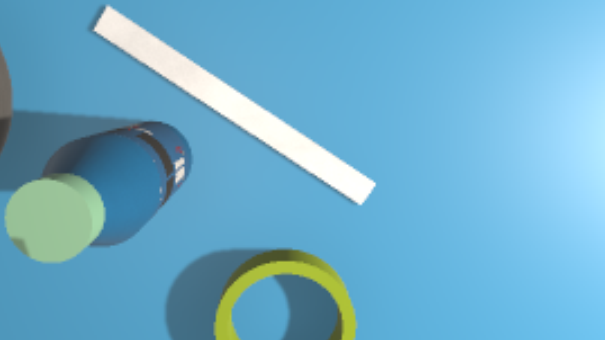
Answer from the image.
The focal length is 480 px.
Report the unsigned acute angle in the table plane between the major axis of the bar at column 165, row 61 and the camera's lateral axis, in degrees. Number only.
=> 34
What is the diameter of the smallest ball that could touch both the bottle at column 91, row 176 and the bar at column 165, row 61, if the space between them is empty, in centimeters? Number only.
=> 2.5
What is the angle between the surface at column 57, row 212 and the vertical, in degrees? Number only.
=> 90
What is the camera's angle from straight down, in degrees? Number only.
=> 10
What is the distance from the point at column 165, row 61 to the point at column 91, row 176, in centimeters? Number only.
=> 14.2
